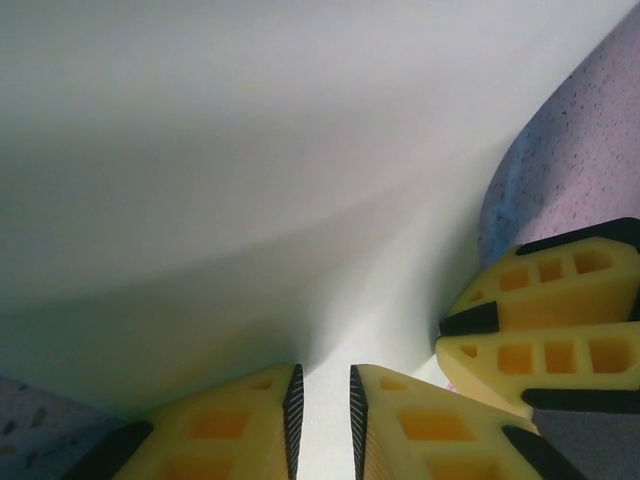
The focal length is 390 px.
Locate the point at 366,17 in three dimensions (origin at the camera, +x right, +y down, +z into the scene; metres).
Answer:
(0.009, -0.044, 0.077)

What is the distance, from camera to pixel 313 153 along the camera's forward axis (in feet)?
0.26

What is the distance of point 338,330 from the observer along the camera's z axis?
9.9cm

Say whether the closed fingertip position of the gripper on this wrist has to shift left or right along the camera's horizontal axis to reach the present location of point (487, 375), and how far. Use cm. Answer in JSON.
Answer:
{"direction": "right", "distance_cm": 4.7}

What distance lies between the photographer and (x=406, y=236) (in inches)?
4.29

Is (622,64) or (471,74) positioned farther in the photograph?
(622,64)

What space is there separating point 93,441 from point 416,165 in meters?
0.09

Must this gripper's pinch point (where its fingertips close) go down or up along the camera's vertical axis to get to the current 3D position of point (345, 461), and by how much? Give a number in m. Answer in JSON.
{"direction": "down", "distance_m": 0.036}

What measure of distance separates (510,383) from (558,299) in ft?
0.11

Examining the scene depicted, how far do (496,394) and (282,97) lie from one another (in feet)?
0.31

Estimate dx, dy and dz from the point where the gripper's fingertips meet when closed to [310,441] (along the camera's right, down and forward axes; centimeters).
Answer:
(-0.4, 2.1, 1.2)

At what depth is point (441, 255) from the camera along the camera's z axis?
12.6 centimetres

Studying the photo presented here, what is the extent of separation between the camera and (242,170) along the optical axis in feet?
0.22

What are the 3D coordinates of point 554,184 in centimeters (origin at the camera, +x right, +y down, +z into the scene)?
(11.0, -2.6, 18.1)

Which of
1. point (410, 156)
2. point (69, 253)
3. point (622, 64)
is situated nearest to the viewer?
point (69, 253)

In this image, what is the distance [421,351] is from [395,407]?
73 mm

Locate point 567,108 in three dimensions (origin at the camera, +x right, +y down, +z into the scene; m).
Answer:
(0.106, -0.056, 0.165)

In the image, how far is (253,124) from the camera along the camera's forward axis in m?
0.07

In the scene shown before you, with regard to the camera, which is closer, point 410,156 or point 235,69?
point 235,69

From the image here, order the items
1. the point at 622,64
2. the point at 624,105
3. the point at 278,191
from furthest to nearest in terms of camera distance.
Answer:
the point at 624,105
the point at 622,64
the point at 278,191

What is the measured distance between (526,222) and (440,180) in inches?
3.19

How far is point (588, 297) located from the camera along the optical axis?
0.12m

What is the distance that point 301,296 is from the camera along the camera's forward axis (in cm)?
8.7

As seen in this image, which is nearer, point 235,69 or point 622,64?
point 235,69

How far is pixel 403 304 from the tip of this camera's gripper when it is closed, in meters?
0.04

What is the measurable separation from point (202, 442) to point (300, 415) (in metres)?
0.04

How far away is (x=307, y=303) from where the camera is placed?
89 mm
